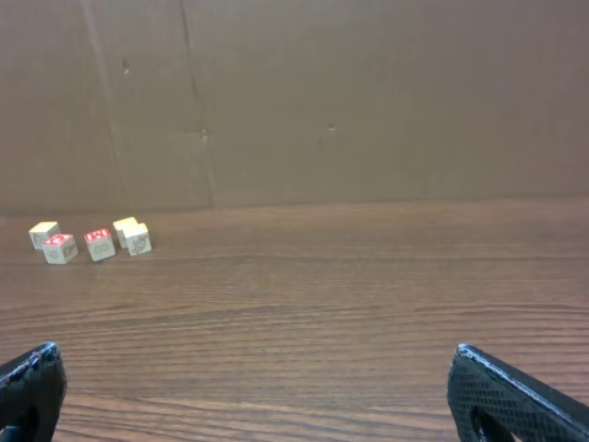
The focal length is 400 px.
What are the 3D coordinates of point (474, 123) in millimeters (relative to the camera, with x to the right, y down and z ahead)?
(242, -132, 563)

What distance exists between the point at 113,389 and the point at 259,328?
13.7 cm

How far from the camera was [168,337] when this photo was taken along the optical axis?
0.372 m

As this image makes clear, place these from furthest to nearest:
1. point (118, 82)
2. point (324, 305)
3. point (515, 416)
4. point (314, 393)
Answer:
1. point (118, 82)
2. point (324, 305)
3. point (314, 393)
4. point (515, 416)

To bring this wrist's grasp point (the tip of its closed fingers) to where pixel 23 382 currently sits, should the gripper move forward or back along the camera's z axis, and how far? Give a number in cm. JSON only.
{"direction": "back", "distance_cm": 2.1}

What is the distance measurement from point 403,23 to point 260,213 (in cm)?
31.9

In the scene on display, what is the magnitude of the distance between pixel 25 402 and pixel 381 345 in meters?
0.315

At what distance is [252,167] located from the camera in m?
0.608

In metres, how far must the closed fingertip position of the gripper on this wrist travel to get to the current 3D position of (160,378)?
0.273

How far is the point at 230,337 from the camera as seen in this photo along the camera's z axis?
1.212ft

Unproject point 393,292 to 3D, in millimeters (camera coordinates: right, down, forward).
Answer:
(100, 73, 419)

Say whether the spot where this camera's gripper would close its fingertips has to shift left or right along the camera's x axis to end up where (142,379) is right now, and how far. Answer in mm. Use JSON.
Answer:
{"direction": "left", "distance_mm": 118}

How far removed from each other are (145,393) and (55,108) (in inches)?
19.15

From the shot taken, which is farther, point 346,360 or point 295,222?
point 295,222

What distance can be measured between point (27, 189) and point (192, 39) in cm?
39.7

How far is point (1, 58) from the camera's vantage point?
0.554 m

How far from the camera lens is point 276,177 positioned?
0.613m

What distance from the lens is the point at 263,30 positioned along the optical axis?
20.64 inches

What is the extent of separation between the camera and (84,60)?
551 millimetres

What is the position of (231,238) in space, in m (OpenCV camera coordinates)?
(-0.088, 0.024, 0.545)

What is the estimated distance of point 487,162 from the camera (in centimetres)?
58.5

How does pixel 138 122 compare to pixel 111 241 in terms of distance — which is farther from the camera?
pixel 138 122

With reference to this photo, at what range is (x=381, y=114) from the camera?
1.853 feet

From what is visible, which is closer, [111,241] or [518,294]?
[518,294]

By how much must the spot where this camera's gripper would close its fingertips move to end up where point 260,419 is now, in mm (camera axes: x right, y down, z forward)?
(-15, 111, 197)

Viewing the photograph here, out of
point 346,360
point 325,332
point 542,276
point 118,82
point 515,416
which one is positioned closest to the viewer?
point 515,416

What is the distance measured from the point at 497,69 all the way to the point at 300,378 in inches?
18.11
